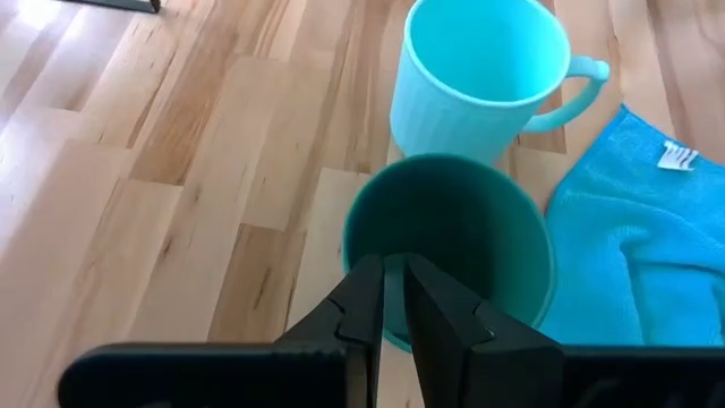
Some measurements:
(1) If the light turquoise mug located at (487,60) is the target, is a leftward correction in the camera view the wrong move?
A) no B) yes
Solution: B
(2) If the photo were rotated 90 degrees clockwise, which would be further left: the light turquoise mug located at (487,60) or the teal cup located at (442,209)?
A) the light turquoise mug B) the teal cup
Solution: B
